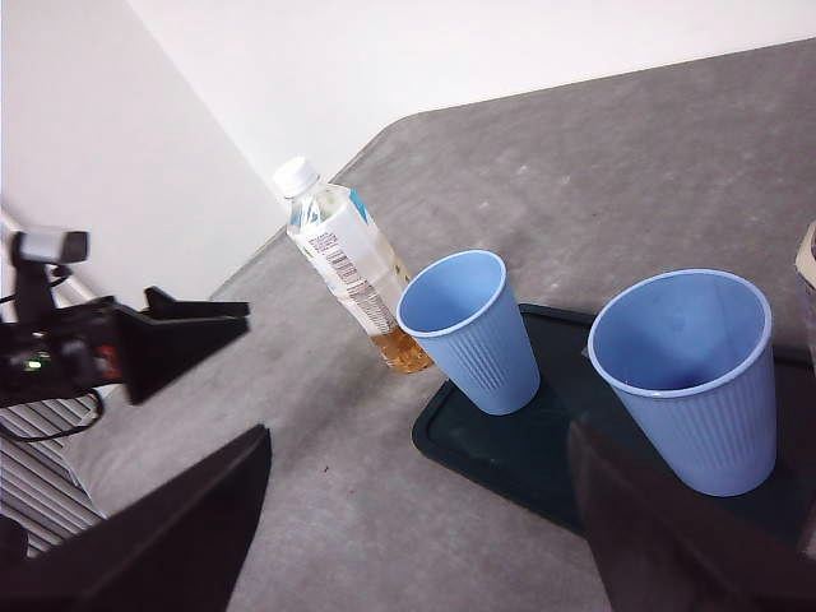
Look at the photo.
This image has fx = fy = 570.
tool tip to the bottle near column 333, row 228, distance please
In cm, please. 30.0 cm
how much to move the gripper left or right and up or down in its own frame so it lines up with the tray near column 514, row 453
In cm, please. Right by 6.4 cm / down by 16.3 cm
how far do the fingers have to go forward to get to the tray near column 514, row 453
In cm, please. 22.1 cm
